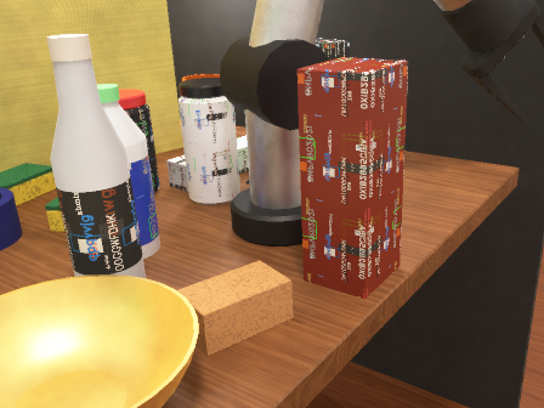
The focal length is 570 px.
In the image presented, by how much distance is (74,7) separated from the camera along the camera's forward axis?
32.34 inches

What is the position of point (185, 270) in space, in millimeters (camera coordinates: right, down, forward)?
(-86, 66, 571)

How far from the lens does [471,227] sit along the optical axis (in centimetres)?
67.7

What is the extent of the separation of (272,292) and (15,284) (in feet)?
0.889

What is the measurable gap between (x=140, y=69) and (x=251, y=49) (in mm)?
390

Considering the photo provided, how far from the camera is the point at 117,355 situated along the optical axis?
1.419ft

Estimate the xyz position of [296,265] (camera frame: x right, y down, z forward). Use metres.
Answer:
(0.025, 0.061, 0.568)

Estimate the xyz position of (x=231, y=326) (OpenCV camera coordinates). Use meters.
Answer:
(-0.031, 0.095, 0.442)

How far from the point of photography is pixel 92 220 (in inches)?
18.35

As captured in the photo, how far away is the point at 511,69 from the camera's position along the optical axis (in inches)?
37.67

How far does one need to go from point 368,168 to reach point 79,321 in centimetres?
25.8

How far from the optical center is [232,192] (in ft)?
2.386

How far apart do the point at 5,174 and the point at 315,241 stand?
1.602ft

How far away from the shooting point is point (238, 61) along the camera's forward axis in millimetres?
579

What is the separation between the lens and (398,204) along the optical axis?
52.3cm

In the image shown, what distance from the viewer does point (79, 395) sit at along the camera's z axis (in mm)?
398
